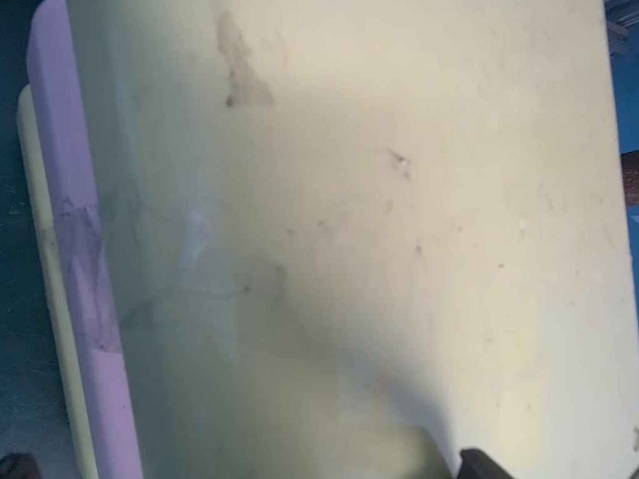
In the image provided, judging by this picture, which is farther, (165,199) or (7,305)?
(7,305)

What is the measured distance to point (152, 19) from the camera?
6.9cm

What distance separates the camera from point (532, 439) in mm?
131

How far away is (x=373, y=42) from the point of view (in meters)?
0.094

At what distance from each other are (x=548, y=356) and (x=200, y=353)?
0.361ft

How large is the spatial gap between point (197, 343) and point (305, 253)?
0.025m

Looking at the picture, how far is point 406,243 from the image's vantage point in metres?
0.100

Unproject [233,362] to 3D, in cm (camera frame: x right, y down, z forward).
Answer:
(-1.5, 2.0, 7.2)

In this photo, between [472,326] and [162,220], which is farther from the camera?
[472,326]

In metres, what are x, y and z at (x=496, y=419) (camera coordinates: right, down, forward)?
(0.043, 0.042, 0.120)

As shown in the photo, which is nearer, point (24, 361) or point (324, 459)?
point (324, 459)

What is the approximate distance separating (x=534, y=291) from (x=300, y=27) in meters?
0.101

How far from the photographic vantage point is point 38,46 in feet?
0.406

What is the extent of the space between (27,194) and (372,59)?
228 mm

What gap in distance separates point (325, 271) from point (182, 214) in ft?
0.097

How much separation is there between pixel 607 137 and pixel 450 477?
132 mm

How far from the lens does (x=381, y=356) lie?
92 millimetres

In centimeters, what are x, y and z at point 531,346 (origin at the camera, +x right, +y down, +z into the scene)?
(5.8, 2.8, 13.3)

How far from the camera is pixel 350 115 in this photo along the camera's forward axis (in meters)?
0.090

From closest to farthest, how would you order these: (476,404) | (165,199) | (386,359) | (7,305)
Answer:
(165,199) → (386,359) → (476,404) → (7,305)

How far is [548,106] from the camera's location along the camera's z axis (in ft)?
0.474

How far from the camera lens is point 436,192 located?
0.108 meters

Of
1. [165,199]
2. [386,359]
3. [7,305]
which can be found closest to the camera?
[165,199]
